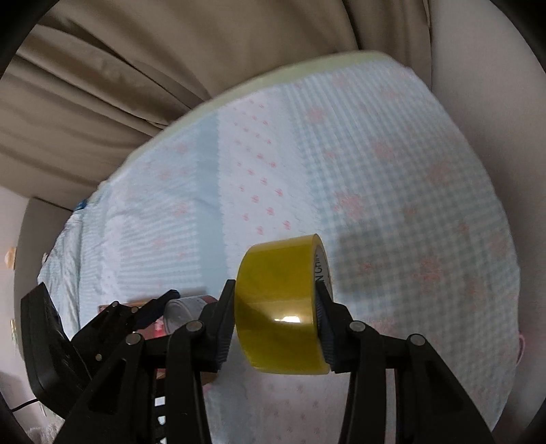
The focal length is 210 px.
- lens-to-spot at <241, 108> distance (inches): 18
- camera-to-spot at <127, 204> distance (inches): 22
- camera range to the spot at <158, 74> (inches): 18
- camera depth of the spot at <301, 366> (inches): 3
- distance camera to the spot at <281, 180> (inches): 14
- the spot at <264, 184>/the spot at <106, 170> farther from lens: spot at <106, 170>
